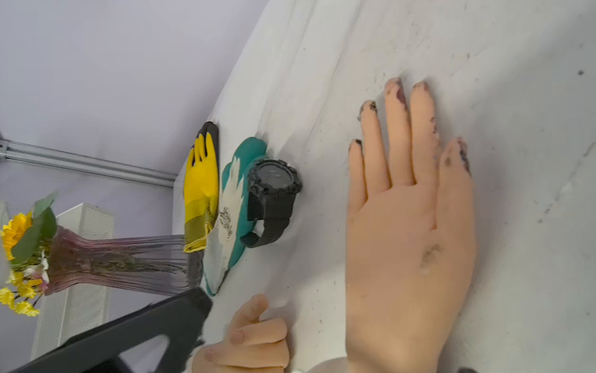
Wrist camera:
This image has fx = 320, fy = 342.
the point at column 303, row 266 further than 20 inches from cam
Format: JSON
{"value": false}
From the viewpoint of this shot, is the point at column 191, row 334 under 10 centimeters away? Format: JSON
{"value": false}
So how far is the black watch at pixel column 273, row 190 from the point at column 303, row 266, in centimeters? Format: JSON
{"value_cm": 7.5}
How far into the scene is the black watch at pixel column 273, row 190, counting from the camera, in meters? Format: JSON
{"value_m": 0.304}
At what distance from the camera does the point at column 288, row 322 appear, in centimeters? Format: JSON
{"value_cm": 31.3}
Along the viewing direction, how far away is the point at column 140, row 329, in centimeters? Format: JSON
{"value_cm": 12.7}
